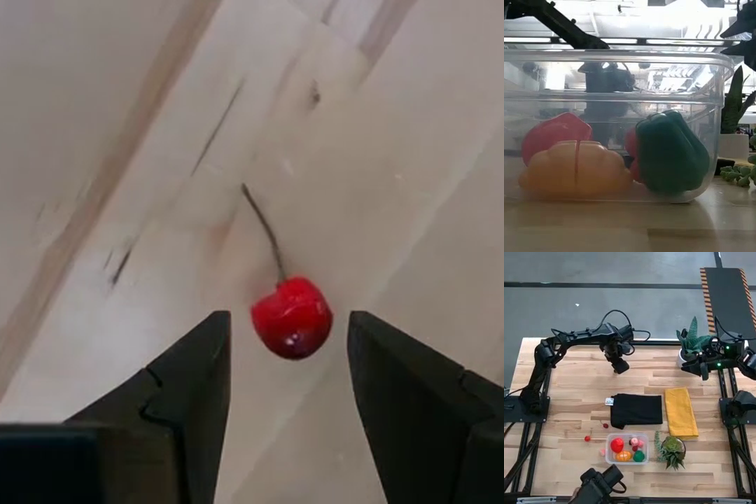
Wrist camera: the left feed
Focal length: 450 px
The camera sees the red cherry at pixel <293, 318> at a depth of 4.8 inches.
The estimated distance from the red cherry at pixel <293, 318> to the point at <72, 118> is 3.1 inches.
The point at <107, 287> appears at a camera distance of 5.1 inches.
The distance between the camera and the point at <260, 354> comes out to 5.7 inches.
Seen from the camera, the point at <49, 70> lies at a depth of 4.4 inches.
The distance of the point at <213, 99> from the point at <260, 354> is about 3.1 inches.
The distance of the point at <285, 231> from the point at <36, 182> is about 2.7 inches.
